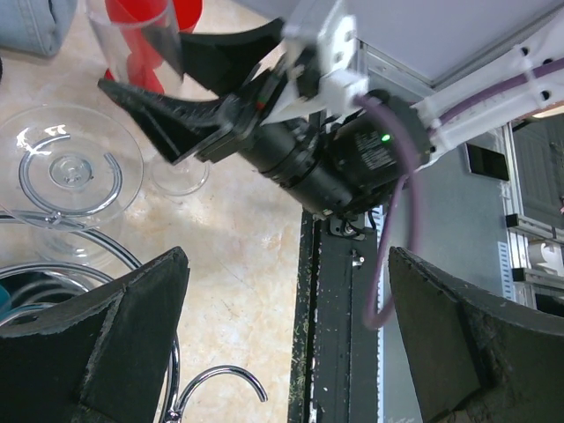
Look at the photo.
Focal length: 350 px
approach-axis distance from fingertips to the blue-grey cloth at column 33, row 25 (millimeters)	301
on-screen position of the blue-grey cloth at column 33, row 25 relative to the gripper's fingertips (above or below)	above
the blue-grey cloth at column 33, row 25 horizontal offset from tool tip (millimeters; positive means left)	273
